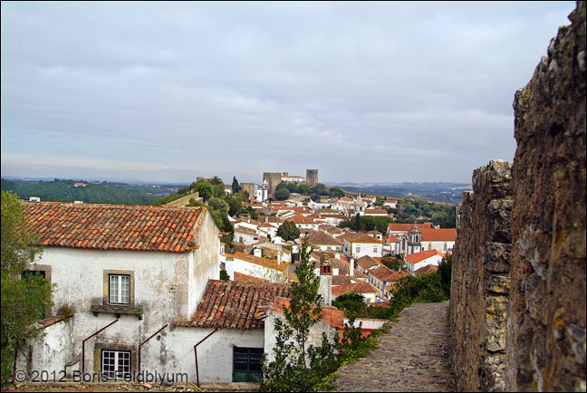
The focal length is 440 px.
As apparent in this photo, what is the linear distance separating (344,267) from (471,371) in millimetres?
40637

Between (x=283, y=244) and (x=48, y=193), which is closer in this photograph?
(x=48, y=193)

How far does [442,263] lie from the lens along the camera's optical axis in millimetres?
17719

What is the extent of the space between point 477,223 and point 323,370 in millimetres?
4313

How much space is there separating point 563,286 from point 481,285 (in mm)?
2591

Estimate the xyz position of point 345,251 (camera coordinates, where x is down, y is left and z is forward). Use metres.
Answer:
(9.00, -8.56, 72.62)

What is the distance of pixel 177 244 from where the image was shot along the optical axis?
11.2 meters

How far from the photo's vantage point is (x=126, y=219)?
40.8 ft

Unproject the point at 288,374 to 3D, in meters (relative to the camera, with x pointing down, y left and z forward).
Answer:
(3.29, 0.09, 8.17)

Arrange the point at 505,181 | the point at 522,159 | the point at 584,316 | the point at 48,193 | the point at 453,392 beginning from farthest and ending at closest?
1. the point at 48,193
2. the point at 453,392
3. the point at 505,181
4. the point at 522,159
5. the point at 584,316

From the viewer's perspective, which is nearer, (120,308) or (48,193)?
(120,308)

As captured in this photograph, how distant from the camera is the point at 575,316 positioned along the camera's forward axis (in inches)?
97.4

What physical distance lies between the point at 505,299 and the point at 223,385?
21.5ft

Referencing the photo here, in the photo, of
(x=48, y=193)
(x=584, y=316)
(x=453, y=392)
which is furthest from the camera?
(x=48, y=193)

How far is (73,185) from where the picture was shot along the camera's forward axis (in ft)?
164

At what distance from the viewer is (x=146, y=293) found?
1128 cm

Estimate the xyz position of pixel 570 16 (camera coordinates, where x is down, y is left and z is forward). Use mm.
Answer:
(-1133, -1743, 2785)

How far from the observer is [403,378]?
7539 mm

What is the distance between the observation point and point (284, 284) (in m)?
13.4

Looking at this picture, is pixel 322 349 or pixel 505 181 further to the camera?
pixel 322 349

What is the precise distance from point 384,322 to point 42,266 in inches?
387

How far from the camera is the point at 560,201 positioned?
9.27 ft

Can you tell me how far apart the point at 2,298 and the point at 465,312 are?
8.08 meters
